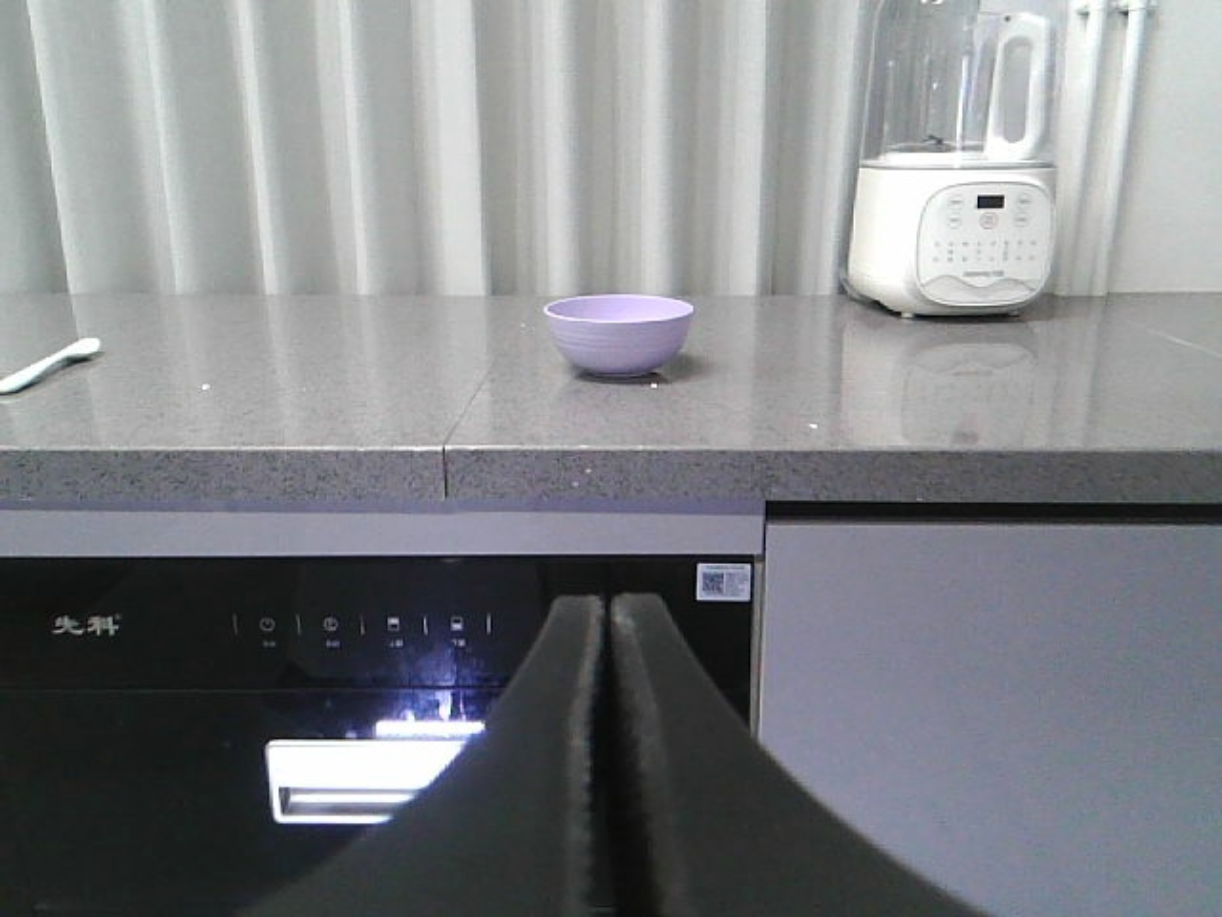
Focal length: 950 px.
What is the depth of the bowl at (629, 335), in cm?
80.8
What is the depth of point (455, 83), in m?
1.187
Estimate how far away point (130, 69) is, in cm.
122.6
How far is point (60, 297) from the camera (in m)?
1.230
